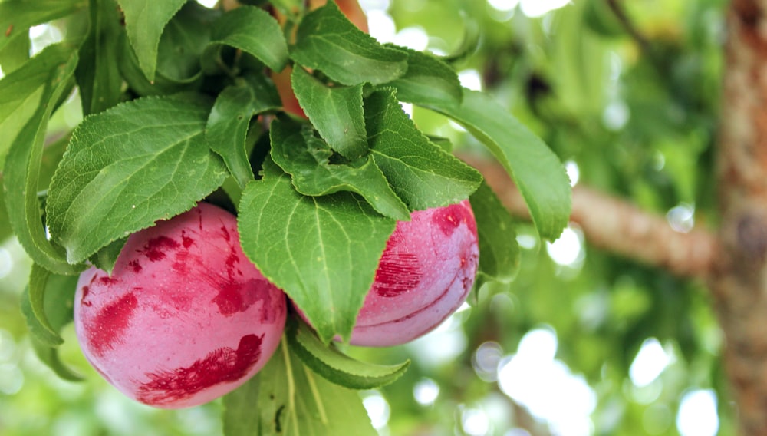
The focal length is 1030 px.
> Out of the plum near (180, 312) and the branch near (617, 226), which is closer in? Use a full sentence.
Weighing the plum near (180, 312) against the branch near (617, 226) for camera distance, the nearer is the plum.
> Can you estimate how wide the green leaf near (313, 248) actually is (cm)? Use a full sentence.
The physical width of the green leaf near (313, 248) comes out to 3.7 cm.
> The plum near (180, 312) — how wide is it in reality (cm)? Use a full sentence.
For the plum near (180, 312), the width is 4.9 cm.
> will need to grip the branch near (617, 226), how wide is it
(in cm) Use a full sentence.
Edge to edge, the branch near (617, 226) spans 2.9 cm.
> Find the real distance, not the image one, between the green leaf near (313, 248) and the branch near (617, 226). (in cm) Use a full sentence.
The segment joining the green leaf near (313, 248) and the branch near (617, 226) has a length of 40.4 cm.
